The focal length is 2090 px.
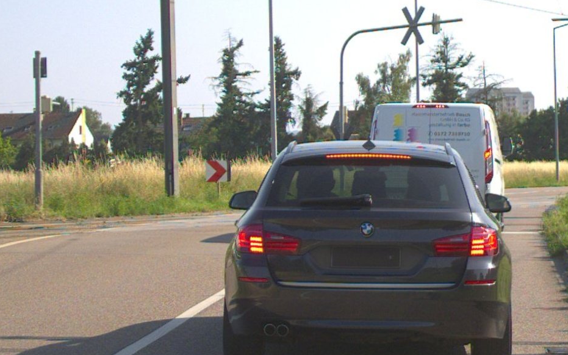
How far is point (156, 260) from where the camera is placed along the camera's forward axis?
79.6 feet

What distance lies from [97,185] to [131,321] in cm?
2866

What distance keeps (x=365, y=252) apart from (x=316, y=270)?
0.34 meters

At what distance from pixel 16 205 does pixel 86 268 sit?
1737 cm

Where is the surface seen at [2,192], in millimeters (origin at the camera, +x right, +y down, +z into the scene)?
(-5484, 285, 40896)

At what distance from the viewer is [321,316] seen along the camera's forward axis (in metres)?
12.6

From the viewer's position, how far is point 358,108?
67484 millimetres

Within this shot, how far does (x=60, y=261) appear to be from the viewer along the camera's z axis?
24019 millimetres

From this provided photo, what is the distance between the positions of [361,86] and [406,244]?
5513 cm

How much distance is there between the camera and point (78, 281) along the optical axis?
69.5ft

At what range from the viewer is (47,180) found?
45.5 m

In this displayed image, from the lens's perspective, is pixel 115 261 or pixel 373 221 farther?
pixel 115 261

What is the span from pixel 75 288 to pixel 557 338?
6005 millimetres

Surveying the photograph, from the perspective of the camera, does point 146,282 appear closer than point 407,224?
No

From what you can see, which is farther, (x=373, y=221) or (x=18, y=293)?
(x=18, y=293)

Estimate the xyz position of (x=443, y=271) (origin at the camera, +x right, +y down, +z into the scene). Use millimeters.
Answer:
(961, 564, 12550)

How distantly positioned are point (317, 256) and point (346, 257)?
0.73 feet

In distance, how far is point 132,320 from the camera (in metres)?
16.9

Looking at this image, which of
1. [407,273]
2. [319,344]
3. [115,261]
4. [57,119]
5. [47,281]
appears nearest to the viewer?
[407,273]

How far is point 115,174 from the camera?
159ft

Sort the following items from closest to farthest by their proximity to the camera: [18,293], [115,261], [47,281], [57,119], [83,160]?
[18,293] < [47,281] < [115,261] < [57,119] < [83,160]

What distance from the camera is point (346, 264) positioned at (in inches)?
498

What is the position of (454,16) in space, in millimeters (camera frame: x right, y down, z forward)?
(5420, -5111, 66431)
